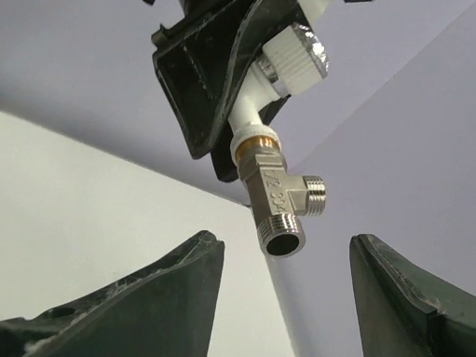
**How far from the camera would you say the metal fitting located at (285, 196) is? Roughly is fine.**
Approximately 0.18 meters.

